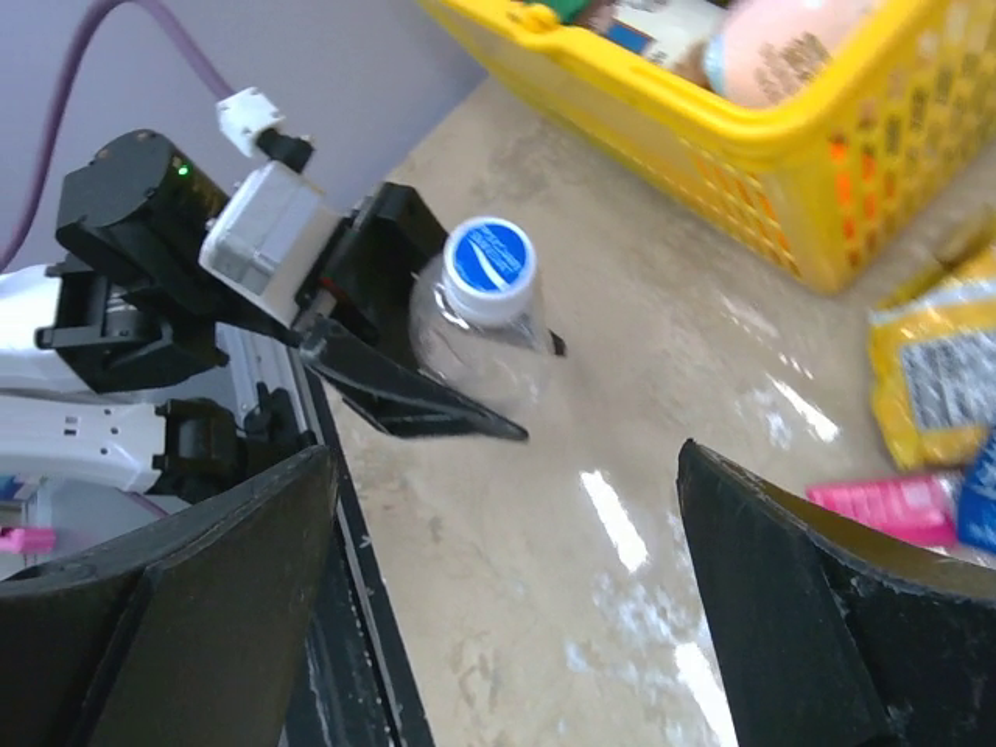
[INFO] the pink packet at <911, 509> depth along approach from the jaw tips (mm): 74
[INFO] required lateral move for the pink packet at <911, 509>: right
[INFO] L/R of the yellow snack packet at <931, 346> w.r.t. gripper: right
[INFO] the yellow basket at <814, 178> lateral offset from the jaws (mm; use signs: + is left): -128
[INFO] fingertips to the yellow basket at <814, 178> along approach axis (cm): 14.7
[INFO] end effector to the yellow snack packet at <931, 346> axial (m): 0.149
